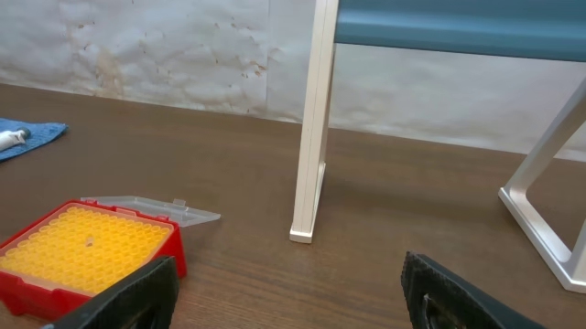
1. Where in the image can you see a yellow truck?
Yellow truck not visible.
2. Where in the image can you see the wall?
(165,46)
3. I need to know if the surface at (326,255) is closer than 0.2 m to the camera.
No.
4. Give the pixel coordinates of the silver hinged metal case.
Not visible.
